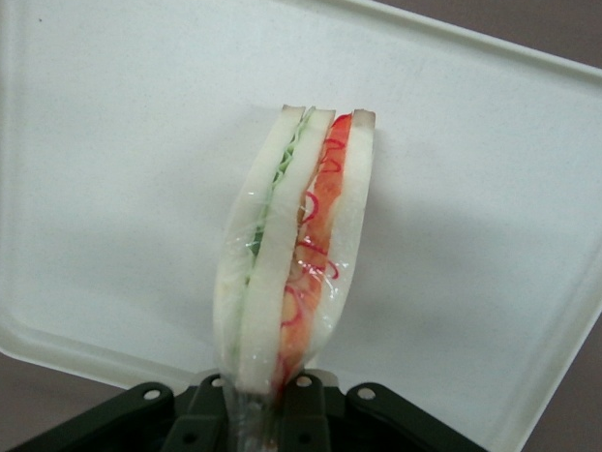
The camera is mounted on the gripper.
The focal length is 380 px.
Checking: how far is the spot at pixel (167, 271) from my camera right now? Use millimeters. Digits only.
242

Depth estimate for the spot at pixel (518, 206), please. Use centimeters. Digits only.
21.7

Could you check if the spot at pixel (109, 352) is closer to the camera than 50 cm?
yes

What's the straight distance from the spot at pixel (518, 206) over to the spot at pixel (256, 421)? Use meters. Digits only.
0.186

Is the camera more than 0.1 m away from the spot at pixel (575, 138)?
yes

